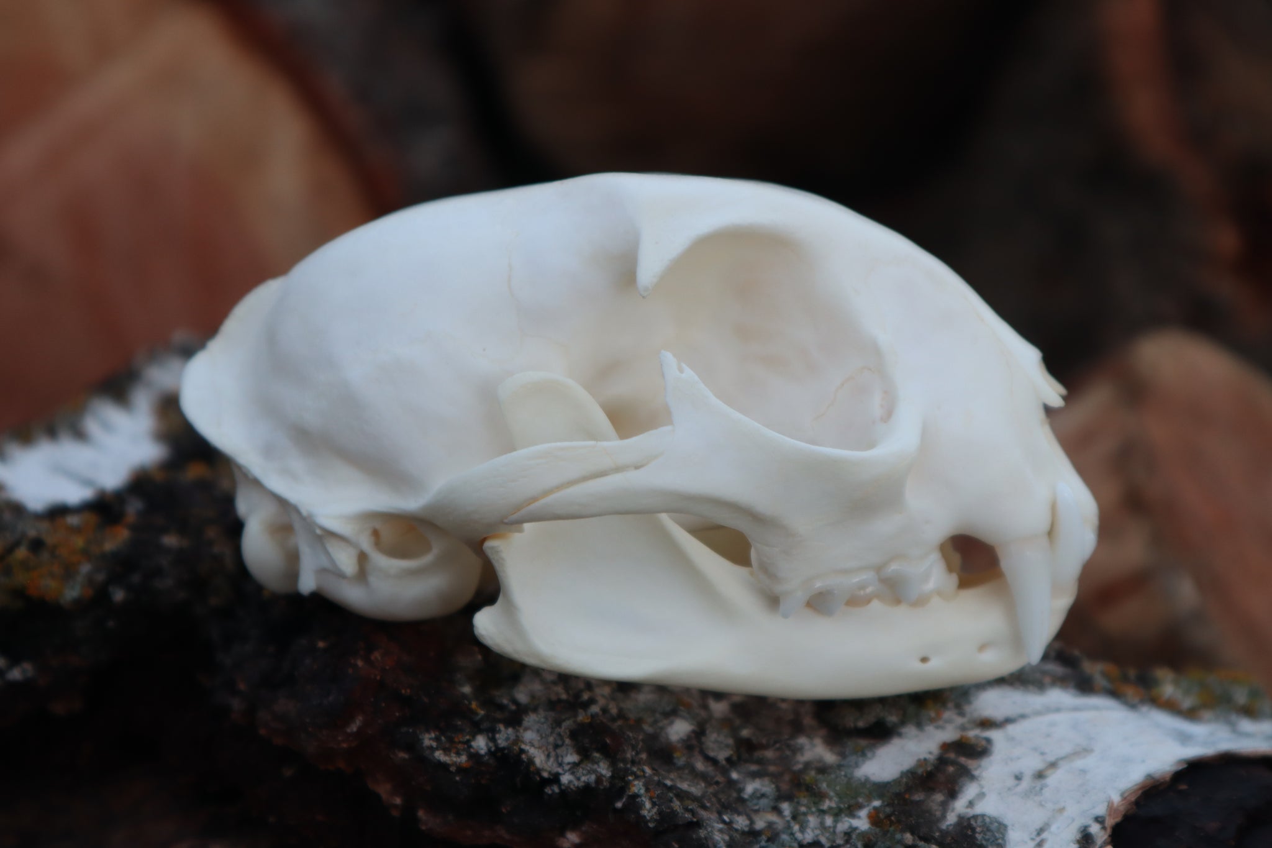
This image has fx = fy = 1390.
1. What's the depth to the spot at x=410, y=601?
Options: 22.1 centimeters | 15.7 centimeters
15.7 centimeters
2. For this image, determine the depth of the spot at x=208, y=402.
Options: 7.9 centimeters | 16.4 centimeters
16.4 centimeters
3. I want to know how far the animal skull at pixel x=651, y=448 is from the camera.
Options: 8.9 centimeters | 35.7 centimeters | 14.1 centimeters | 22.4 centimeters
14.1 centimeters
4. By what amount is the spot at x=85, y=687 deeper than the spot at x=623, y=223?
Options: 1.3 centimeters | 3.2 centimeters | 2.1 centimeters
3.2 centimeters
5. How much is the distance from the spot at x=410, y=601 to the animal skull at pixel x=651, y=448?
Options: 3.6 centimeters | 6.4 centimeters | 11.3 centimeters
3.6 centimeters
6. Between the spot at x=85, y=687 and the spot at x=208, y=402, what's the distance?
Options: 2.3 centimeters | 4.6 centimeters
4.6 centimeters
